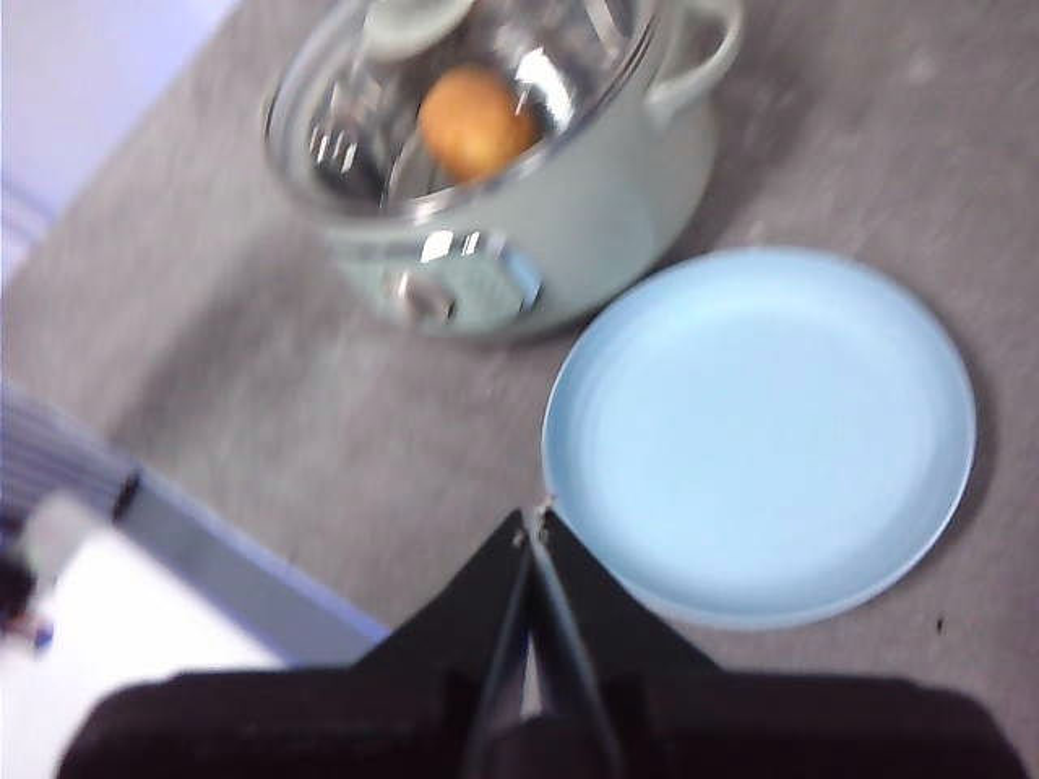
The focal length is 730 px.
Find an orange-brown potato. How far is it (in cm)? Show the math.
Pixel: (474, 125)
Edge pixels: (437, 161), (508, 90)
Apparent size = sqrt((508 - 437)**2 + (161 - 90)**2) = 100 px
Actual size ~ 5.8 cm
Distance from the camera = focal length * actual size / apparent size = 730 * 5.8 / 100 = 42.3 cm
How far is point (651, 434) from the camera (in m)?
0.392
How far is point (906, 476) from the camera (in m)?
0.334
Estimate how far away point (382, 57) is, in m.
0.465
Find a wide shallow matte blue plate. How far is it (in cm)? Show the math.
Pixel: (758, 438)
Edge pixels: (633, 290), (895, 580)
Apparent size = sqrt((895 - 633)**2 + (580 - 290)**2) = 391 px
Actual size ~ 19.7 cm
Distance from the camera = focal length * actual size / apparent size = 730 * 19.7 / 391 = 36.8 cm
